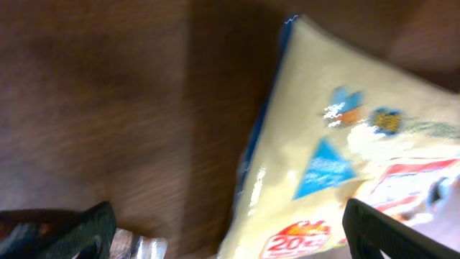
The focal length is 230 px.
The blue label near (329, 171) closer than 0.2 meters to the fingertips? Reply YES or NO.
YES
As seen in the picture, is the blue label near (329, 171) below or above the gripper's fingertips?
above
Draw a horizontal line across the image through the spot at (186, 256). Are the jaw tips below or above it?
above
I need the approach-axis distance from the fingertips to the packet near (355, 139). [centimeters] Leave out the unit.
4.0
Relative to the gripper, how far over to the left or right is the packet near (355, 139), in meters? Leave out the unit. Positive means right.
+0.068
